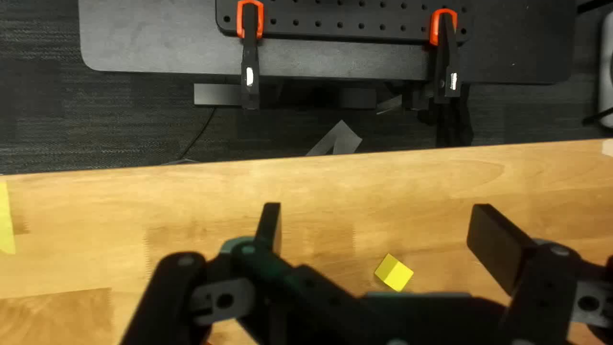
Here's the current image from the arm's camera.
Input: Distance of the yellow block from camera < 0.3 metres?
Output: No.
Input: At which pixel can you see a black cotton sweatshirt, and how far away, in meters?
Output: No black cotton sweatshirt visible.
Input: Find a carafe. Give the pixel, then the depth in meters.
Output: No carafe in view.
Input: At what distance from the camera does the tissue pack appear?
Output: Not in view.
